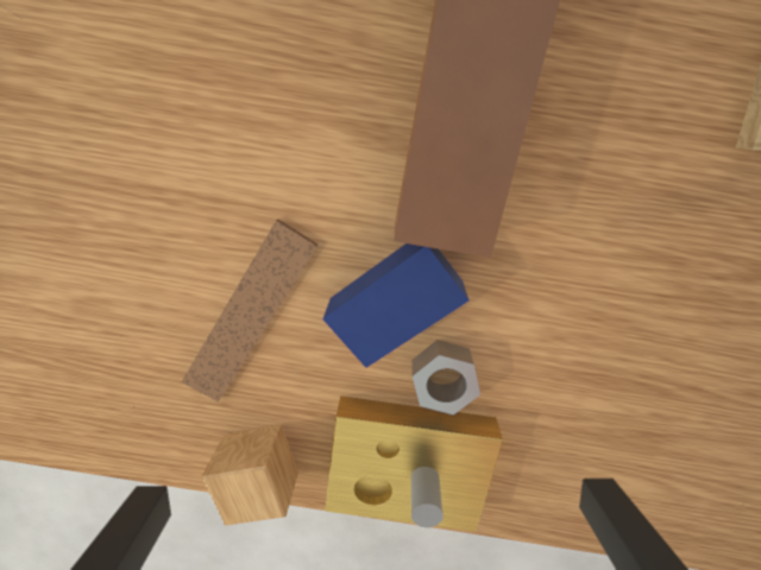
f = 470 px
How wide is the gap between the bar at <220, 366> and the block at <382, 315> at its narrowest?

approximately 2.0 centimeters

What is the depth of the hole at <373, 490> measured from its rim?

approximately 0.6 centimeters

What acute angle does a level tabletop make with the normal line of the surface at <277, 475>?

approximately 0 deg

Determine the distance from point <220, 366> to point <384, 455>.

approximately 10.3 centimeters

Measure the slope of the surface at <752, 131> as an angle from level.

approximately 89 deg

